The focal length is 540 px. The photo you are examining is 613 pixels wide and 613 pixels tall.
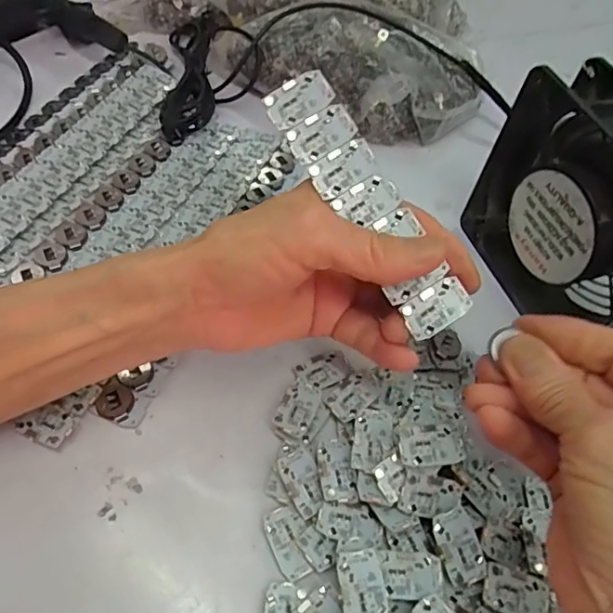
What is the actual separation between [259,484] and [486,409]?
0.360 feet

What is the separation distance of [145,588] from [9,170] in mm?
257

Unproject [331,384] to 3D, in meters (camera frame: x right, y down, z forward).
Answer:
(0.013, 0.041, 0.281)

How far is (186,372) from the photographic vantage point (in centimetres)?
28.0

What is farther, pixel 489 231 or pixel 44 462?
pixel 489 231

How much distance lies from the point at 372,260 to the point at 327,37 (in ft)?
0.829

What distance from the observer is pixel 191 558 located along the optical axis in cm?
23.3

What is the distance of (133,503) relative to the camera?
0.798ft

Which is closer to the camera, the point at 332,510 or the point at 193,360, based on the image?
the point at 332,510

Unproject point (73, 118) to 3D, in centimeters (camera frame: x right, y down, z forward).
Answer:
(-15.9, -12.9, 36.7)

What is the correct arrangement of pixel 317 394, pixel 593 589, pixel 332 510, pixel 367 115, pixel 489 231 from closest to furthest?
pixel 593 589, pixel 332 510, pixel 317 394, pixel 489 231, pixel 367 115

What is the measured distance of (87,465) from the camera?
0.817 feet

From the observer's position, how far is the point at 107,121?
37.2cm

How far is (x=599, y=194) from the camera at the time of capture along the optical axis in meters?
0.254

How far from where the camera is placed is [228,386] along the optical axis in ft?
0.916

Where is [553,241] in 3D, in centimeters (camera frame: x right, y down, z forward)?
(13.1, -3.5, 28.4)

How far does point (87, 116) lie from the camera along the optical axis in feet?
1.214

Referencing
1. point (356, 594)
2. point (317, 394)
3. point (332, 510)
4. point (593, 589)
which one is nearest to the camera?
point (593, 589)

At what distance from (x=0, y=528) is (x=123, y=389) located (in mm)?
77

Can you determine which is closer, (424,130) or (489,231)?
(489,231)

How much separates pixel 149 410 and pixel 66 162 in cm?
18.2

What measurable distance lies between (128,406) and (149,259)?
0.275ft

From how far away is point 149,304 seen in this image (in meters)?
0.218
